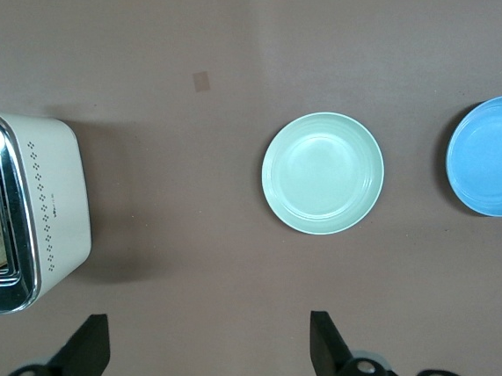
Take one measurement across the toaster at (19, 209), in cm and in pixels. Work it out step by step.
Physical span ≈ 23.8 cm
Opposite edges: (19, 116), (19, 309)
Span in pixels = 309 − 116 = 193 px
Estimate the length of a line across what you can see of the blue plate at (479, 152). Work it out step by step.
Physical span ≈ 17.5 cm
Opposite edges: (479, 105), (479, 212)
Span in pixels = 212 − 105 = 107 px
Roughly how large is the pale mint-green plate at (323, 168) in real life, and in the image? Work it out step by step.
Physical span ≈ 20.0 cm
Opposite edges: (323, 112), (323, 234)
Span in pixels = 234 − 112 = 122 px
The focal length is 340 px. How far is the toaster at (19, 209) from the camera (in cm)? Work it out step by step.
Depth = focal length × physical span ÷ span in pixels = 340 × 23.8 ÷ 193 = 41.9 cm
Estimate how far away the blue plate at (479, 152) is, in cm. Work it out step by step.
Depth = focal length × physical span ÷ span in pixels = 340 × 17.5 ÷ 107 = 55.6 cm
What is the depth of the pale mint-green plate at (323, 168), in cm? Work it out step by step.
Depth = focal length × physical span ÷ span in pixels = 340 × 20.0 ÷ 122 = 55.7 cm
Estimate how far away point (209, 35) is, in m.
0.544
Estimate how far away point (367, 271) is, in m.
0.603
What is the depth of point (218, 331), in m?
0.618
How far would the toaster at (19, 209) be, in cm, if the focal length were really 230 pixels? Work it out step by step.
Depth = focal length × physical span ÷ span in pixels = 230 × 23.8 ÷ 193 = 28.4 cm
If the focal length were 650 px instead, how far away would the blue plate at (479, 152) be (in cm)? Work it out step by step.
Depth = focal length × physical span ÷ span in pixels = 650 × 17.5 ÷ 107 = 106.3 cm
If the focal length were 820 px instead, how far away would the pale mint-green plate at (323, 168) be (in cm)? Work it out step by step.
Depth = focal length × physical span ÷ span in pixels = 820 × 20.0 ÷ 122 = 134.4 cm
